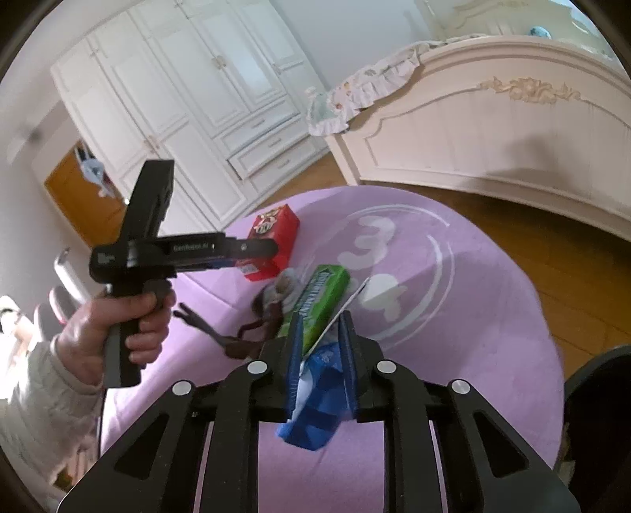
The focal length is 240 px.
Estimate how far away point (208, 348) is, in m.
0.230
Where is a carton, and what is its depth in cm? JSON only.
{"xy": [286, 231], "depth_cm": 27.2}
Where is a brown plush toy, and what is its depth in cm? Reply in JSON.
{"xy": [268, 312], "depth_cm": 20.4}
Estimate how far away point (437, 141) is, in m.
0.734
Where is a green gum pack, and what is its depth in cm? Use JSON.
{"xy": [322, 304], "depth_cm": 17.7}
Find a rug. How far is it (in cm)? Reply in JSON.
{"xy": [454, 336], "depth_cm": 12.3}
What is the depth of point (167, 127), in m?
1.462
